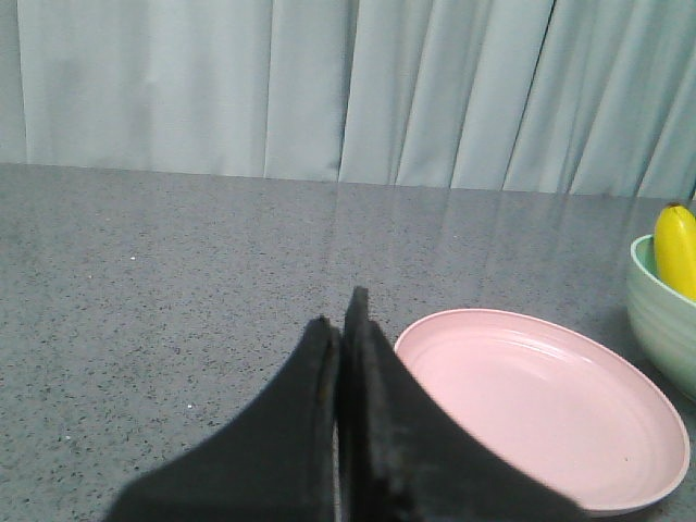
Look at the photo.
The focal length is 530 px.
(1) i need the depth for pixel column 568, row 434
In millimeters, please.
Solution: Pixel column 568, row 434 lies at roughly 360mm from the camera.
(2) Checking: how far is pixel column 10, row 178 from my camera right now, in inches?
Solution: Pixel column 10, row 178 sits 26.4in from the camera.
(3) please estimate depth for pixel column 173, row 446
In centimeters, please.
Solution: The range from the camera to pixel column 173, row 446 is 31.9cm.
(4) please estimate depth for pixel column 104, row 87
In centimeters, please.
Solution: From the viewpoint of this photo, pixel column 104, row 87 is 70.8cm away.
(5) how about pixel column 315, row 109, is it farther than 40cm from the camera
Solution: Yes.
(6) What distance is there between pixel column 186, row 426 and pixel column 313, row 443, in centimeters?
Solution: From pixel column 186, row 426 to pixel column 313, row 443 it is 29.6cm.
